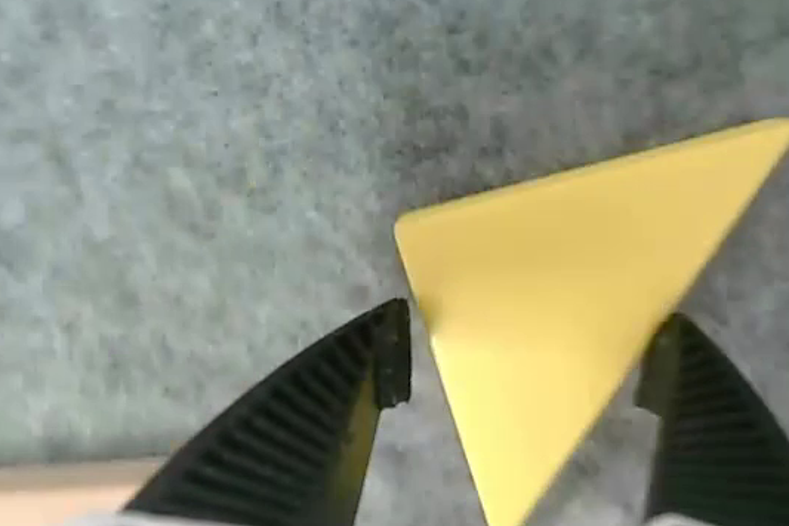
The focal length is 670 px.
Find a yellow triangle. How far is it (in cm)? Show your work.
Pixel: (546, 280)
Edges: (459, 200), (650, 335)
Size in pixels = sqrt((650 - 459)^2 + (335 - 200)^2) = 234 px
True size: about 4.2 cm
Depth = focal length * true size / size in pixels = 670 * 4.2 / 234 = 12.0 cm
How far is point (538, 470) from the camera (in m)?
0.127
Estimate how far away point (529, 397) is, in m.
0.123
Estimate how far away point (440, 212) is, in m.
0.118
